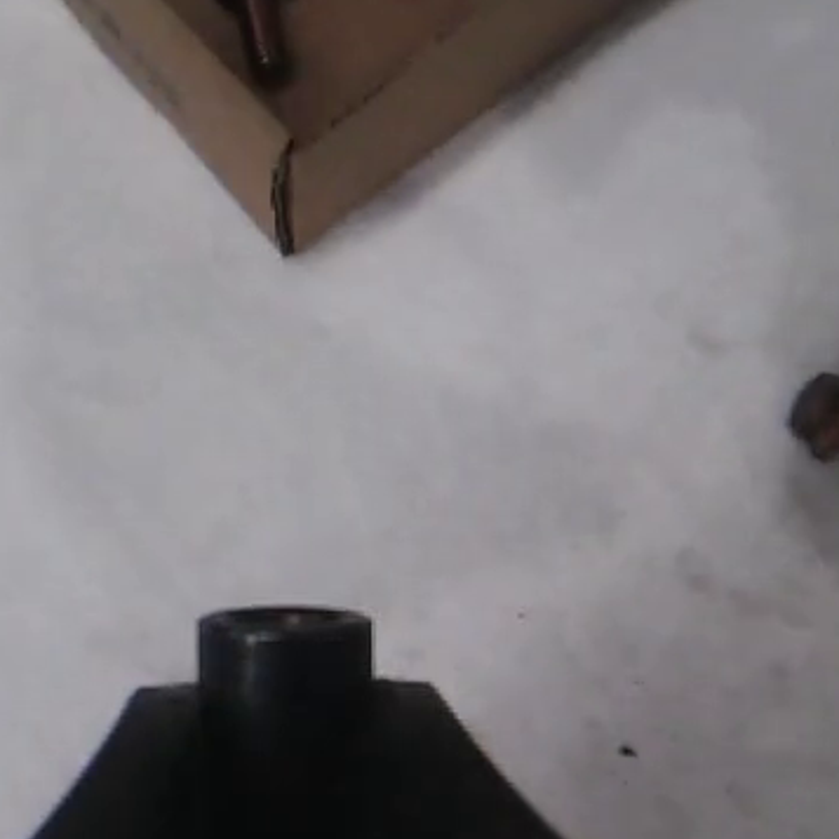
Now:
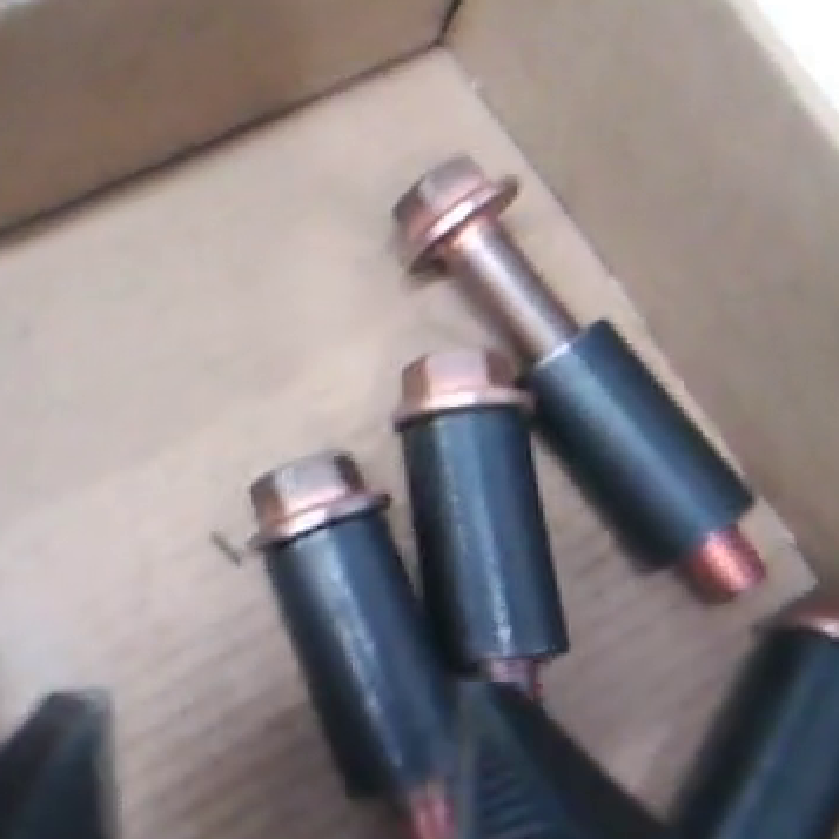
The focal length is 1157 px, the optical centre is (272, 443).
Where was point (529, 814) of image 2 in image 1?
on the gripper
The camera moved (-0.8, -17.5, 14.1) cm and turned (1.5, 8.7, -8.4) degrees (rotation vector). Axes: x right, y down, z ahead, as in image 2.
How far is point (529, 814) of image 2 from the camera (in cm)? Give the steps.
Match in image 1: it moves with the camera, so can't triangulate
Estimated depth: about 9.1 cm
